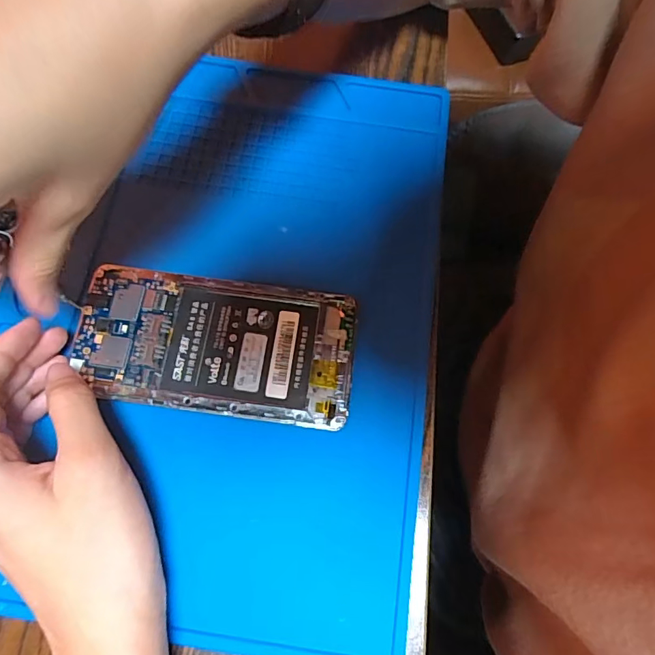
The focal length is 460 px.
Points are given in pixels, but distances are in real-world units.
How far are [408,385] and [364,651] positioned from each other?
0.121 metres

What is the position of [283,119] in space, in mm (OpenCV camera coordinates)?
(-27, -128, 285)

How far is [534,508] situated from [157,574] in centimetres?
20.2

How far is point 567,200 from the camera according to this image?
293 mm

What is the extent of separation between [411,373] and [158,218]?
6.51 inches

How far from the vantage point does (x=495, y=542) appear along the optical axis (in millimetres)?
266

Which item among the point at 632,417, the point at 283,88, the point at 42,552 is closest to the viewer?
the point at 42,552

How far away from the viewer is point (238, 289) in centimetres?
24.4

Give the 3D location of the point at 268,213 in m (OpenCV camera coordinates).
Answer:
(-0.034, -0.066, 0.265)

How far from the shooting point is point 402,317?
0.815 ft

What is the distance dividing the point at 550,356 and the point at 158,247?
0.866ft

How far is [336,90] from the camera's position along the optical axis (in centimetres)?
29.3

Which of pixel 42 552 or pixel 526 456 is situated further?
pixel 526 456

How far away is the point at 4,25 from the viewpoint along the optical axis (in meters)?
0.120

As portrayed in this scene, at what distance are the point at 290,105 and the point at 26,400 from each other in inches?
8.73

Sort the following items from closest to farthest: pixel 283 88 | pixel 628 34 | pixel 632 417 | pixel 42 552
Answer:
pixel 42 552
pixel 628 34
pixel 632 417
pixel 283 88

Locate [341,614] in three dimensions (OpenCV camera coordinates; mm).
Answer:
(6, 129, 206)

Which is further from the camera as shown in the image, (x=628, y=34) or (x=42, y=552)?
(x=628, y=34)

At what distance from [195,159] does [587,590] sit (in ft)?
0.967

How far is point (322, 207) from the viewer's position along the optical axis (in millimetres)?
268

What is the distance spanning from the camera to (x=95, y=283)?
24.0cm

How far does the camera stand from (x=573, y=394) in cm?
29.2

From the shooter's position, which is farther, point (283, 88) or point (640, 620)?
point (283, 88)
